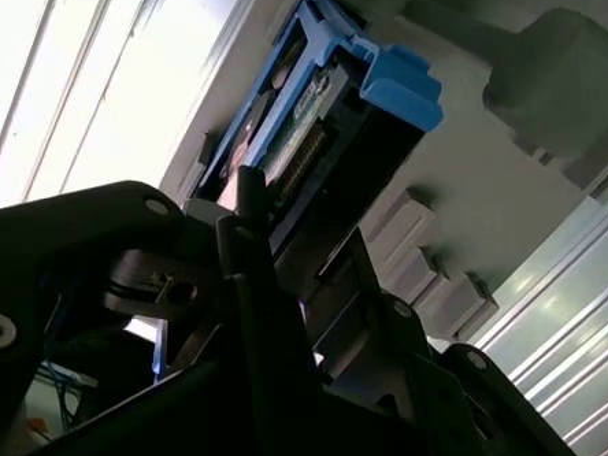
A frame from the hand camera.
Between the spot at pixel (4, 26) and the spot at pixel (252, 382), the one that lies farther from the camera is the spot at pixel (4, 26).
The depth of the spot at pixel (500, 32) is 17cm.
The depth of the spot at pixel (481, 315) is 32cm.
Relative to the camera, the spot at pixel (39, 54) sits at a depth of 27cm.
Along the camera's viewing axis, the spot at pixel (195, 295) is 11cm out.
